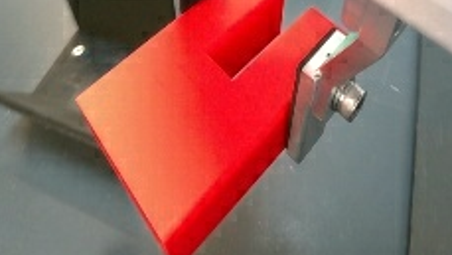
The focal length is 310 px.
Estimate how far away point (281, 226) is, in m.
0.224
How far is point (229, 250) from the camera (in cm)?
21.7
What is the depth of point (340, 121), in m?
0.262
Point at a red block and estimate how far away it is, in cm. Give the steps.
Pixel: (192, 119)
Edge pixels: (125, 184), (329, 22)
Apparent size = √((329 − 125)² + (184 − 22)²) = 260 px
True size ≈ 10.5 cm
Distance = focal length × true size / apparent size = 310 × 10.5 / 260 = 12.5 cm
